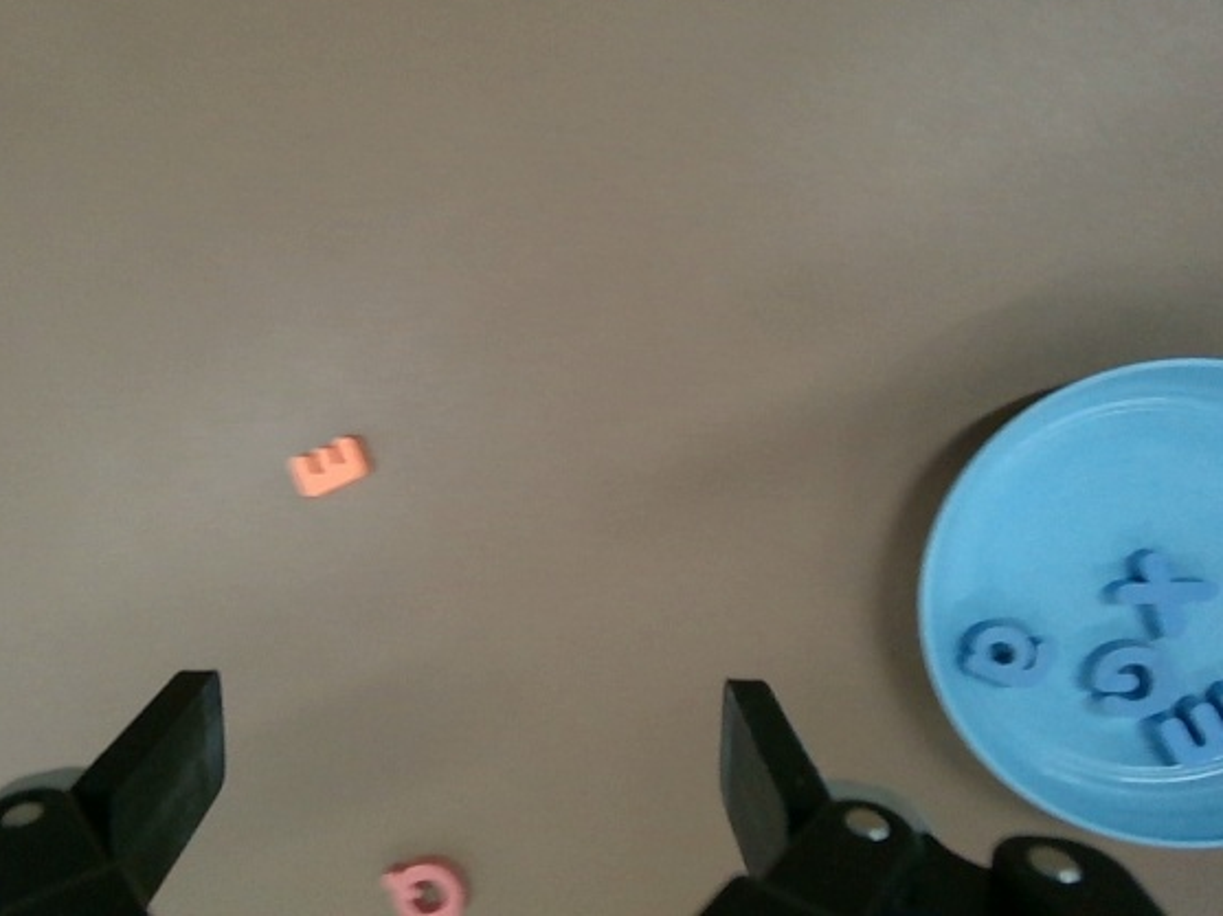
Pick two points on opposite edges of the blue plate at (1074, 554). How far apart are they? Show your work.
Physical size: about 17.8 cm
Edge pixels: (1071, 387), (1071, 820)
Apparent size = 820 - 387 = 433 px
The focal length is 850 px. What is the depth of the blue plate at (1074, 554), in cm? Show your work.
Distance = focal length * physical size / apparent size = 850 * 17.8 / 433 = 34.9 cm
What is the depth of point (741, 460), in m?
0.379
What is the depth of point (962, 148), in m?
0.359
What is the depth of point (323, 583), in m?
0.408
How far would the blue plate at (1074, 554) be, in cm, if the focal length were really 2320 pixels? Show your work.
Distance = focal length * physical size / apparent size = 2320 * 17.8 / 433 = 95.4 cm
